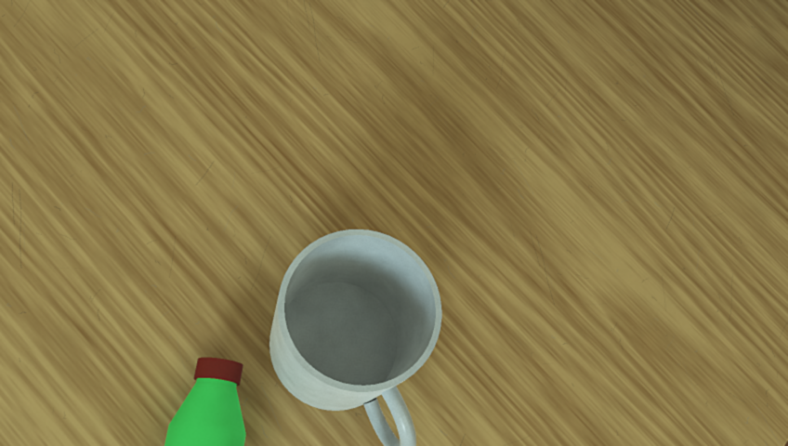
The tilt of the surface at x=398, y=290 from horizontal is 89°.
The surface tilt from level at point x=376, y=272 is 89°.
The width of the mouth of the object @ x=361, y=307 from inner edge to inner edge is 3.5 inches.
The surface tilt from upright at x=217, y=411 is 64°.
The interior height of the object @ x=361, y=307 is 4.1 inches.
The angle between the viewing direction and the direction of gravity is 24°.
